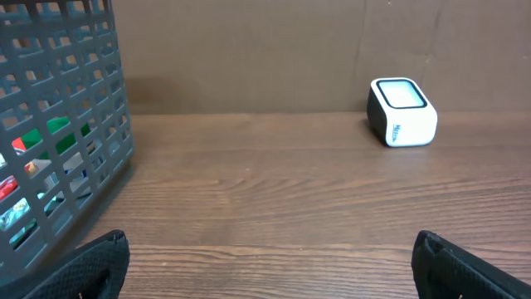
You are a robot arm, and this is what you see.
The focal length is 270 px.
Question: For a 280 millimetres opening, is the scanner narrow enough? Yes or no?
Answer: yes

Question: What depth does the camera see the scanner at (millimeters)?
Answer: roughly 447 millimetres

